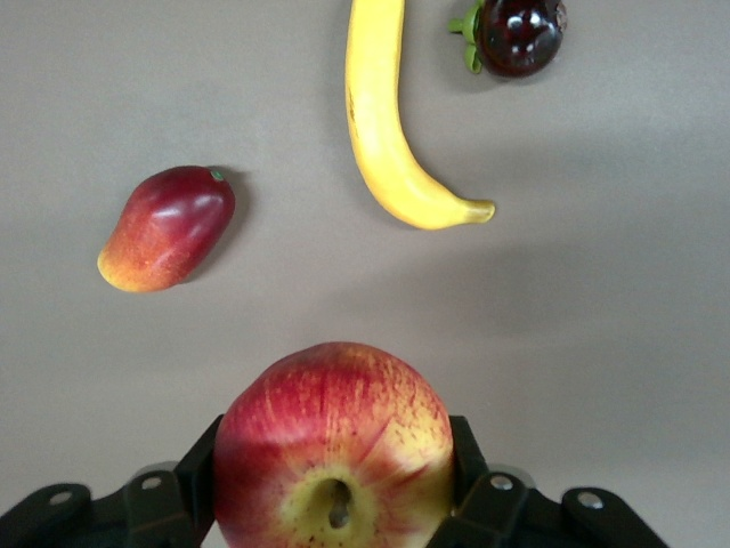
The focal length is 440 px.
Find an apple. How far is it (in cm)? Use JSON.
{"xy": [333, 451], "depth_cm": 11.6}
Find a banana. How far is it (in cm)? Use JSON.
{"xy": [388, 126], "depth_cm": 30.0}
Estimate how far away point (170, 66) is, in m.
0.332
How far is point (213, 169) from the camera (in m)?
0.350
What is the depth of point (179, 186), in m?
0.306
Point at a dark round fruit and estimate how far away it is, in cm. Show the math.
Position in the image: (520, 35)
Opposite edges: (477, 38), (561, 38)
Size in the image = 561 − 477 = 84 px
Actual size ≈ 5.2 cm
Distance from the camera = focal length × actual size / size in the image = 440 × 5.2 / 84 = 27.2 cm
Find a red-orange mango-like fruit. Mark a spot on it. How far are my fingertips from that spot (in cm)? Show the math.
Where the fingertips would meet: pixel (340, 446), depth ≈ 16.4 cm
Red-orange mango-like fruit: pixel (168, 227), depth ≈ 30.8 cm
Forward = object depth − fingertip depth = 30.8 − 16.4 = 14.4 cm
Right of the fingertips ≈ -13.0 cm
Down from the fingertips ≈ -9.8 cm
Straight-line distance = √(forward² + right² + down²) = √(14.4² + (-13.0)² + (-9.8)²) = 21.7 cm
